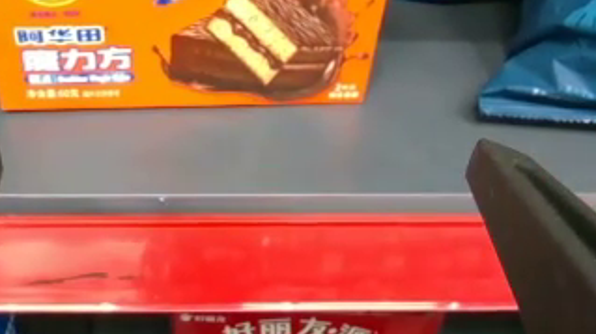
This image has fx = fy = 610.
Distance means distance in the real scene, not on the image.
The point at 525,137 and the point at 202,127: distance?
Approx. 168mm.
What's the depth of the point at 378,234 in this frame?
Approx. 285mm.
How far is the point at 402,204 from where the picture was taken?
Approx. 295mm.
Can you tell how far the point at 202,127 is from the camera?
Approx. 323mm.
